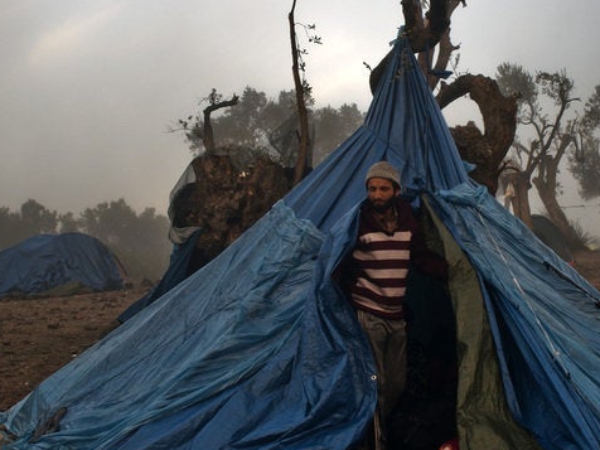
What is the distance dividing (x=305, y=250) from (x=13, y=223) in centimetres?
5978

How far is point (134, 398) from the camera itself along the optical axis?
238 inches

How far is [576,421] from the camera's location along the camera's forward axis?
4.66 metres

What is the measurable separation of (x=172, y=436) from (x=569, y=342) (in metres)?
2.69

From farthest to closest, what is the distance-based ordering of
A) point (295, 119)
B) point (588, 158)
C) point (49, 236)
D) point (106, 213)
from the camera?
point (106, 213)
point (588, 158)
point (49, 236)
point (295, 119)

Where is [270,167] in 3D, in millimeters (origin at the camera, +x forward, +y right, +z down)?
(12295, -409, -889)

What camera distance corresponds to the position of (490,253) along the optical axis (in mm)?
5394

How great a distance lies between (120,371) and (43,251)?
16828 millimetres

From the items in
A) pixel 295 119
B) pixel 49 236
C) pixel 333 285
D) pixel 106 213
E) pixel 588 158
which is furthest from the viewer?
pixel 106 213

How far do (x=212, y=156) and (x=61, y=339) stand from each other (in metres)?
3.42

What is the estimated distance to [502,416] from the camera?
4.93 meters

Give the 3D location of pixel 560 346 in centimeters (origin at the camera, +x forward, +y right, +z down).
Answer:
(514, 171, 79)

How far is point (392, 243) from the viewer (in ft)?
18.3

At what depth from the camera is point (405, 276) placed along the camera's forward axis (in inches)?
218

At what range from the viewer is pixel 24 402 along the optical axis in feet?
23.7

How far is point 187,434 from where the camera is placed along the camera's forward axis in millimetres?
5491

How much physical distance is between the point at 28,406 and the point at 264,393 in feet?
8.32

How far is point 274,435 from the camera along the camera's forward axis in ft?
17.2

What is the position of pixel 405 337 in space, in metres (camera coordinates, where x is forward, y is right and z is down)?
(5.64, 0.75, 0.78)

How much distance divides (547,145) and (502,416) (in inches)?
1003

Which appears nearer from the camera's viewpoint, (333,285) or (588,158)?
(333,285)

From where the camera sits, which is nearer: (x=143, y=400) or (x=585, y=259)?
(x=143, y=400)

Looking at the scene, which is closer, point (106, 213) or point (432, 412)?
point (432, 412)
